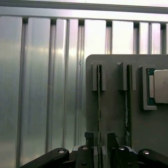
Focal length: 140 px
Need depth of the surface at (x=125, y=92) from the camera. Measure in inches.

About 6.8 in.

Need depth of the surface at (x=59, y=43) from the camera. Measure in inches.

About 7.8 in.

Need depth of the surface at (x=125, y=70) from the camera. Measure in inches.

About 6.4 in.

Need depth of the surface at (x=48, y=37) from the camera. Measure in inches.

About 7.8 in.

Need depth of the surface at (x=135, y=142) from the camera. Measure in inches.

About 7.0 in.

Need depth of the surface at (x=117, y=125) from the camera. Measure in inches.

About 7.1 in.

